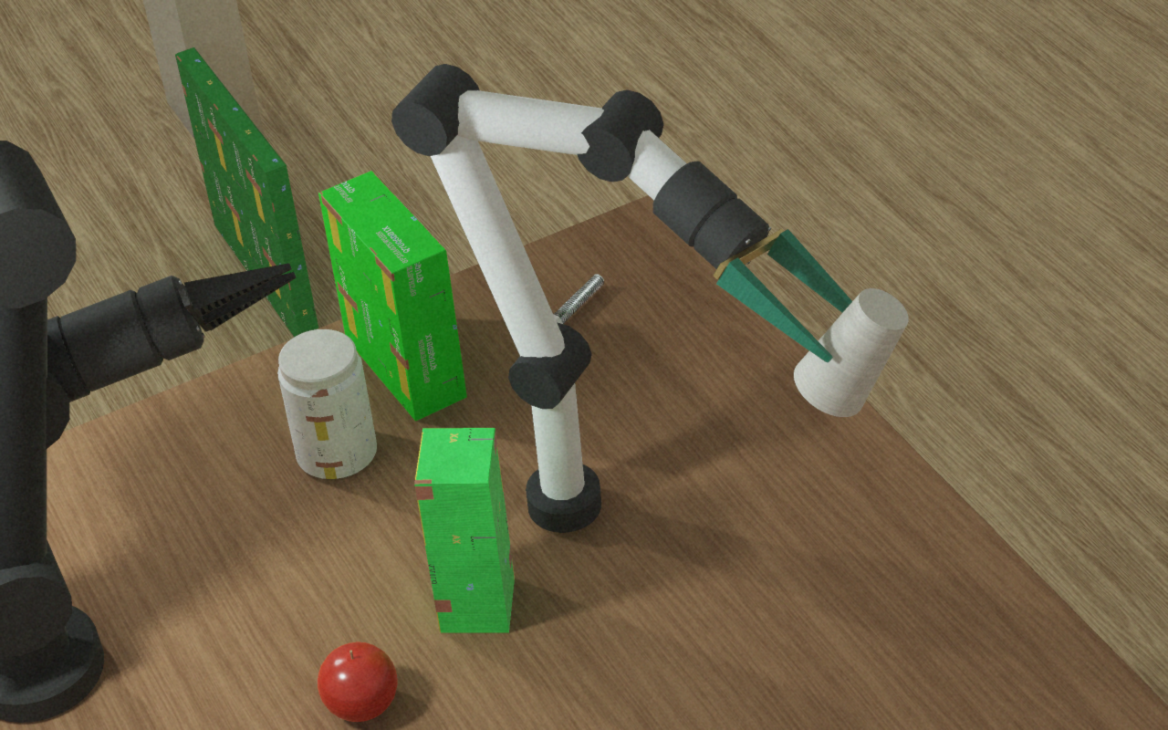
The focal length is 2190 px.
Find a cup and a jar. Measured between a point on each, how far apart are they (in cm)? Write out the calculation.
Cup: pixel (852, 354), depth ≈ 186.9 cm
Jar: pixel (327, 403), depth ≈ 222.6 cm
Difference in the image plane ≈ 49.3 cm
Depth difference = 222.6 - 186.9 = 35.7 cm
Straight-line distance = √(difference in the image plane² + depth difference²) = √(49.3² + 35.7²) = 60.9 cm
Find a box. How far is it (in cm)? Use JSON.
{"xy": [465, 529], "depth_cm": 203.7}
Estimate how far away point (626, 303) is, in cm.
248.2
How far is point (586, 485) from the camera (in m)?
2.226
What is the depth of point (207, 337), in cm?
372.5
